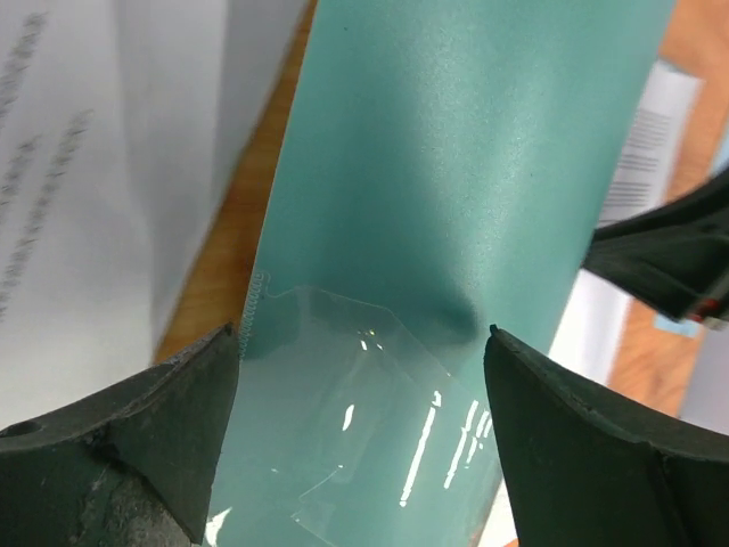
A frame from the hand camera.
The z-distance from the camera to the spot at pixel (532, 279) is 6.8 in.
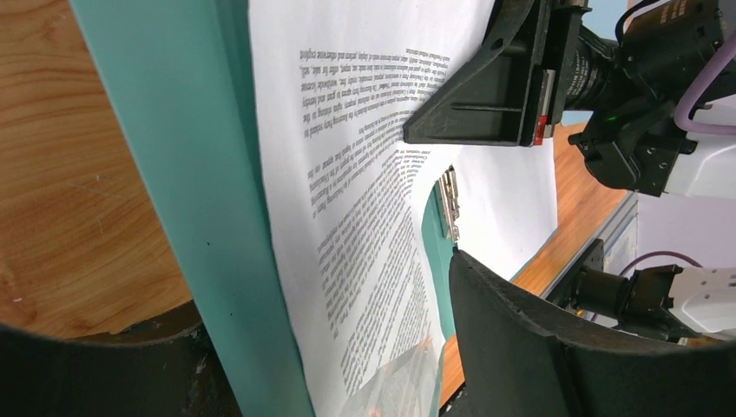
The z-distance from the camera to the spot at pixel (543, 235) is 18.8 in.
